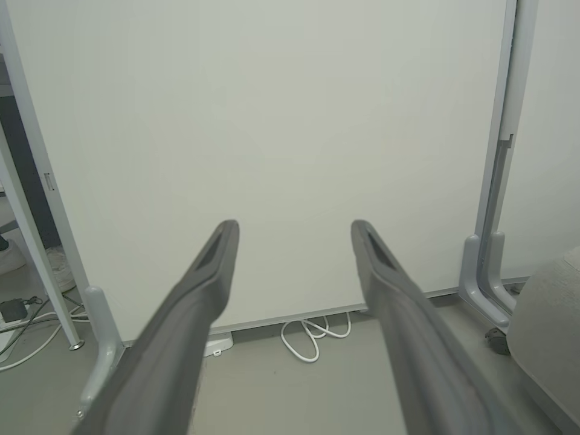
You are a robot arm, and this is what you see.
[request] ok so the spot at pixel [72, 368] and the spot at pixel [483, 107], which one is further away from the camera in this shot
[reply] the spot at pixel [72, 368]
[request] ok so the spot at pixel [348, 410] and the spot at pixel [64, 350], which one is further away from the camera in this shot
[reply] the spot at pixel [64, 350]
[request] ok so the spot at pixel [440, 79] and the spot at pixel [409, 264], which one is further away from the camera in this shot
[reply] the spot at pixel [409, 264]
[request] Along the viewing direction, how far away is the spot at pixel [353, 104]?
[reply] approx. 0.605 m
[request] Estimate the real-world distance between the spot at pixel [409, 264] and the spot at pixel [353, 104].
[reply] approx. 0.440 m
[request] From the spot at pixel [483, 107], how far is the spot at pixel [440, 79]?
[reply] approx. 0.134 m
